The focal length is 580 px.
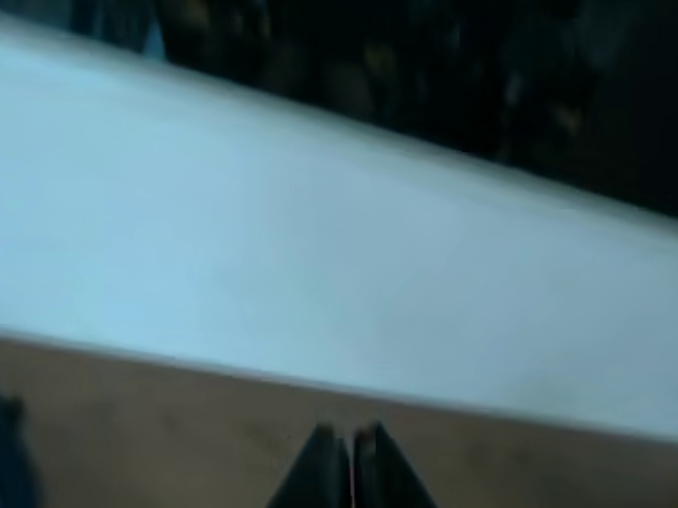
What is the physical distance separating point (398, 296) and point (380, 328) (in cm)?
5.9

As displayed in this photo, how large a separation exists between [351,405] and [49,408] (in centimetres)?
39.7

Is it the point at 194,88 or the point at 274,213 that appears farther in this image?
the point at 274,213

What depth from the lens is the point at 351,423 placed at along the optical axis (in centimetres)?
82.4

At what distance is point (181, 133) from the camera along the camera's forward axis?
0.622 metres

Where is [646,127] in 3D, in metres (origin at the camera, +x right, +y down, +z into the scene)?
(0.576, -0.236, 1.065)

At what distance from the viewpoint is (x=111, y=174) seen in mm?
639

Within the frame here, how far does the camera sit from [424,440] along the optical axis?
843mm

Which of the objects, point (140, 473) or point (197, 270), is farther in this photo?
point (197, 270)

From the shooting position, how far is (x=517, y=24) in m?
0.944

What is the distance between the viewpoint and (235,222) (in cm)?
69.1

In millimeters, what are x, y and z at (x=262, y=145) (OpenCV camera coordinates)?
(-84, -119, 641)

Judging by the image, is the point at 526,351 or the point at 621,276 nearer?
the point at 621,276

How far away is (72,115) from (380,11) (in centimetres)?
51.7

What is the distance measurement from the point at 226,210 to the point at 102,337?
25.1 cm

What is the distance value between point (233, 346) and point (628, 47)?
0.828 meters

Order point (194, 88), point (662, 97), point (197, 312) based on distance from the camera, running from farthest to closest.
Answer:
1. point (662, 97)
2. point (197, 312)
3. point (194, 88)

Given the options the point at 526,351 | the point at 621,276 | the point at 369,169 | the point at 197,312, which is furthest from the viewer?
the point at 526,351

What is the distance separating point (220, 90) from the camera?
24.40 inches

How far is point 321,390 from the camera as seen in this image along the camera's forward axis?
860 mm

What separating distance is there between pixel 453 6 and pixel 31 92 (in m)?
0.640

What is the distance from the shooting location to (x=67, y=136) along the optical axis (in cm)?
61.1

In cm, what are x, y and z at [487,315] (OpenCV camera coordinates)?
(21.3, 8.8, 82.8)
